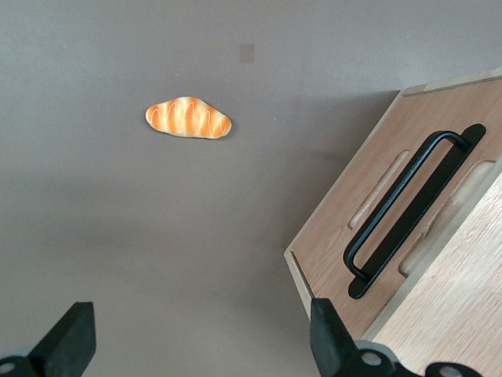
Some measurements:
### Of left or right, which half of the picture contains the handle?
Right

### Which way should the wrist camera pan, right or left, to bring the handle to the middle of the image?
Right

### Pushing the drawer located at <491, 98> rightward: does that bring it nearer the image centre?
No

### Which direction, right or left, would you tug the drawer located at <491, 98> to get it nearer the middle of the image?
Left

